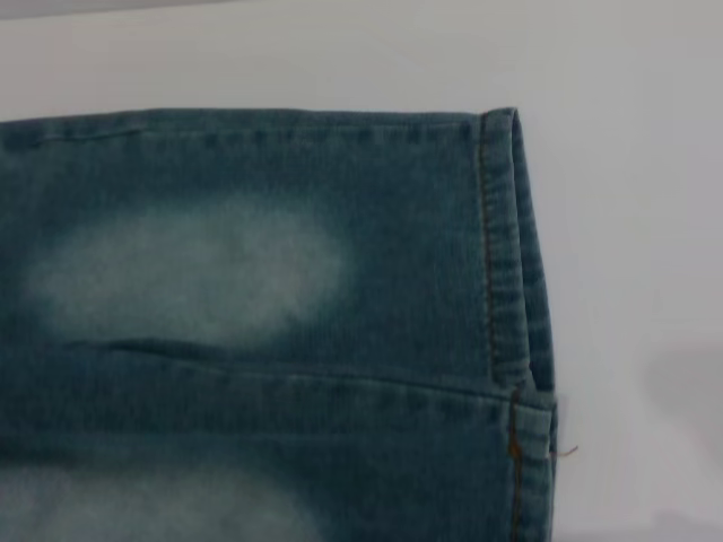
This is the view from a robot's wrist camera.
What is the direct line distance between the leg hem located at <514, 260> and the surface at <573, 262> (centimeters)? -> 3.1 cm
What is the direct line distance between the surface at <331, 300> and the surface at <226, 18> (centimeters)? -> 26.0 cm
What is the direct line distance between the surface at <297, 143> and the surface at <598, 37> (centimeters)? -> 20.3 cm
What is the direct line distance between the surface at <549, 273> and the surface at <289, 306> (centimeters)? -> 14.0 cm
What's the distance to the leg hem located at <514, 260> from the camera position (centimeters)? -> 36.2 cm
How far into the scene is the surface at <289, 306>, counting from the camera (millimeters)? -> 369 mm
